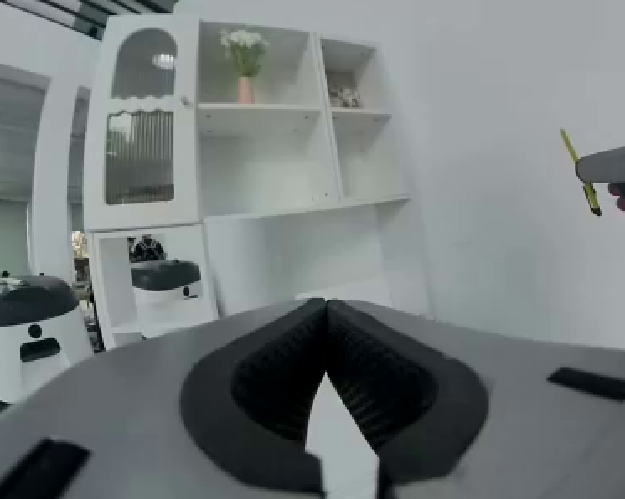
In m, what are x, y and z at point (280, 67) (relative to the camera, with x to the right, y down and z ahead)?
(-0.139, -0.732, 0.851)

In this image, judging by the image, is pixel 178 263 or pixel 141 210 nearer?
pixel 141 210

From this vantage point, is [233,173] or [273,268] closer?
[233,173]

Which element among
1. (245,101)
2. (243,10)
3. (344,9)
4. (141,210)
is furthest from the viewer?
(243,10)

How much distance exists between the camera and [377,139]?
92.0cm

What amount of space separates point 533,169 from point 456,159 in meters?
0.308

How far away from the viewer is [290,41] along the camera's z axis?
698 mm

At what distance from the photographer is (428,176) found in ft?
3.208

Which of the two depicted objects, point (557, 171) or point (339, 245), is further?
point (339, 245)

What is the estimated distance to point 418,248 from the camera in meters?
0.882

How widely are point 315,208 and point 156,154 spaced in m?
0.460

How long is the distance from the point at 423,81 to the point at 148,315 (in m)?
1.353

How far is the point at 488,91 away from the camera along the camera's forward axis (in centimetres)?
75.1

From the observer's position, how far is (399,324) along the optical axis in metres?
0.094

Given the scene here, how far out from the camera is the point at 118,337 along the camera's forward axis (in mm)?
593

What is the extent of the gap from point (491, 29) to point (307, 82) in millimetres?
861

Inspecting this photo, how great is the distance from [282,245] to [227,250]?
1.423ft

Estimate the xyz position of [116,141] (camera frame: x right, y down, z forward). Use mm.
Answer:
(-513, -246, 520)

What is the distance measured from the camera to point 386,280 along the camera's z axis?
43.57 inches

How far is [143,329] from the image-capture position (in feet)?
1.957

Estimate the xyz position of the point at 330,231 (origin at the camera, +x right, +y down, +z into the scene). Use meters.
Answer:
(0.090, -0.084, 1.249)

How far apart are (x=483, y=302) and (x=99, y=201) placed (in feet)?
4.383

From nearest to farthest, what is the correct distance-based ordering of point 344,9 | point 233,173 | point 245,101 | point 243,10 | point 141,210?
point 141,210, point 245,101, point 233,173, point 344,9, point 243,10
